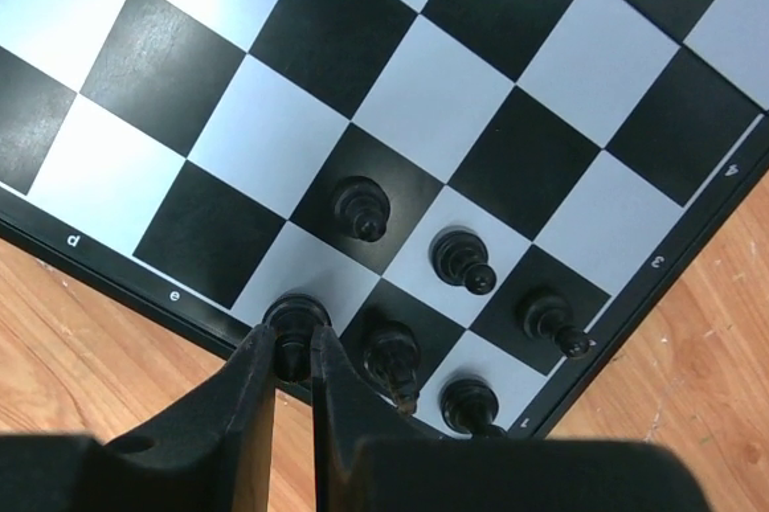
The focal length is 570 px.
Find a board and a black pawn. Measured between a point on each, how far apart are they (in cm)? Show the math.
Board: pixel (134, 102), depth ≈ 14.7 cm
Black pawn: pixel (461, 258), depth ≈ 15.6 cm
Difference in the image plane ≈ 9.5 cm
Depth difference = 15.6 − 14.7 = 0.9 cm
Distance = √(difference in the image plane² + depth difference²) = √(9.5² + 0.9²) = 9.5 cm
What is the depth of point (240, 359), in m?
0.118
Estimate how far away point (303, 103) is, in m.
0.149
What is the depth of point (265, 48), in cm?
14.4
